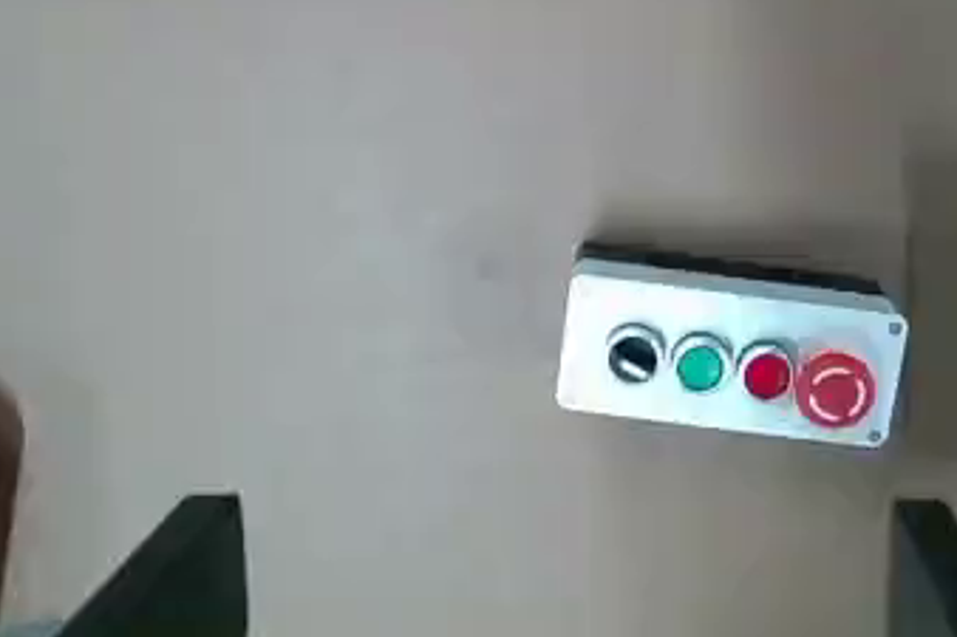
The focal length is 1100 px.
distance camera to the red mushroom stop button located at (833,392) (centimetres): 53.4
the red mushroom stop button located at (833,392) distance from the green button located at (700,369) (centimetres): 6.5
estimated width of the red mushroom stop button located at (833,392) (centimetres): 3.7
